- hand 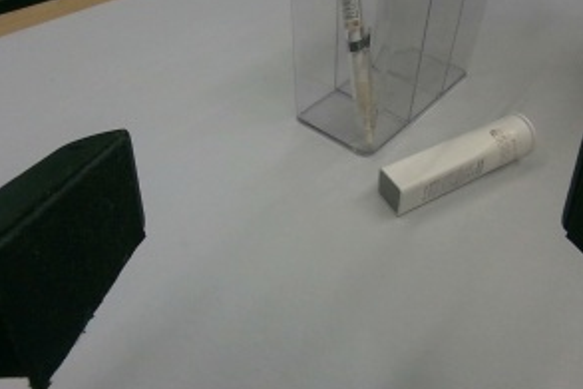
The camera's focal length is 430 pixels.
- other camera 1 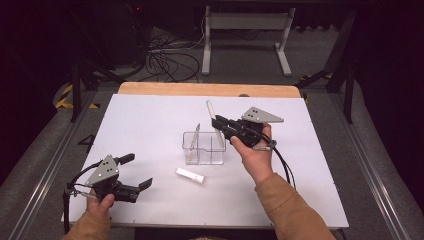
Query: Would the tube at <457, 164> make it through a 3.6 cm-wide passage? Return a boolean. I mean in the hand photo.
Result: true
